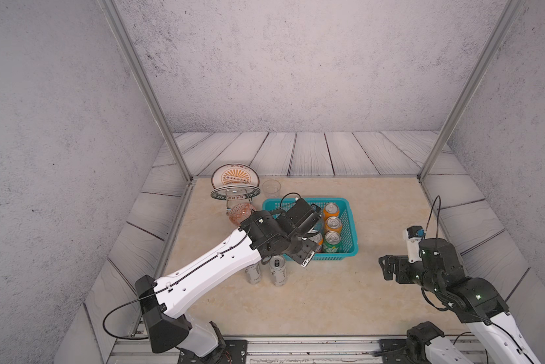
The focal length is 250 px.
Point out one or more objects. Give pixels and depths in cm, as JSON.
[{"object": "upright plate with sunburst", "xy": [230, 174], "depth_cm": 103.1}, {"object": "metal wire plate rack", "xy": [247, 197], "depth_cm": 107.3}, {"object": "green rimmed flat plate", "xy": [234, 192], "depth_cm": 99.7}, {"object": "green soda can", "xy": [332, 241], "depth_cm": 87.5}, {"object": "clear drinking glass", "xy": [271, 187], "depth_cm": 113.5}]
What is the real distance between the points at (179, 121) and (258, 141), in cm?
33.8
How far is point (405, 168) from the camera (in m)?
1.239
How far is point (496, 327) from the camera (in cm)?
43.6
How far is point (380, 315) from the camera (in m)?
0.820
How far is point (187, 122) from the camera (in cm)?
104.2
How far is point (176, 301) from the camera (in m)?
0.402
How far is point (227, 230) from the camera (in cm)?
103.3
